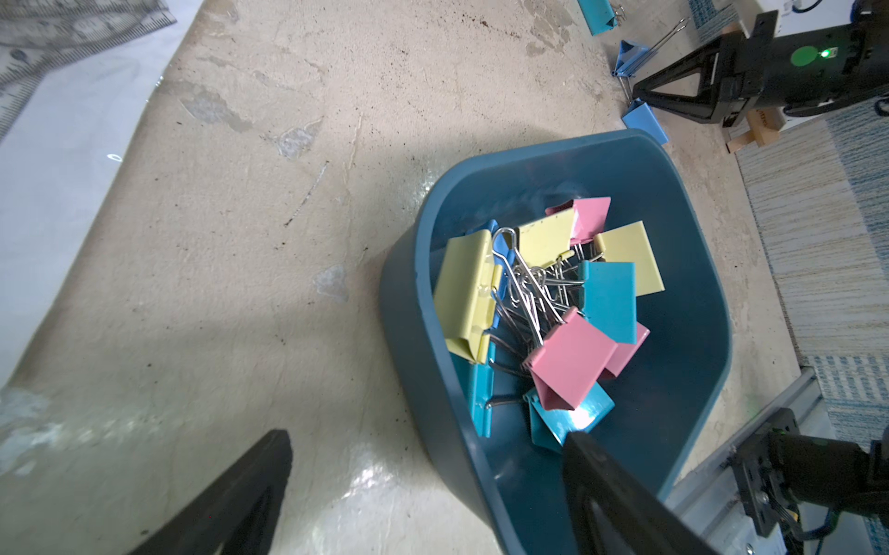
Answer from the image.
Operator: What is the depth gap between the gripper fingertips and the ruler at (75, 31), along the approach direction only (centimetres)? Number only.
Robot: 7.8
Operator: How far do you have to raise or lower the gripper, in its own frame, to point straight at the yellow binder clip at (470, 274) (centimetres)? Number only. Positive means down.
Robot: -2.4
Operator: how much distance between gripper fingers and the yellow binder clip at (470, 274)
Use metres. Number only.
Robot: 0.068
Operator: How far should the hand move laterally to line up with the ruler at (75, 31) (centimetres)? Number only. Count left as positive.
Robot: 13.4
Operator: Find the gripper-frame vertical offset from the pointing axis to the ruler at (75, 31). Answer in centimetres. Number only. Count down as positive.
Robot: -11.0
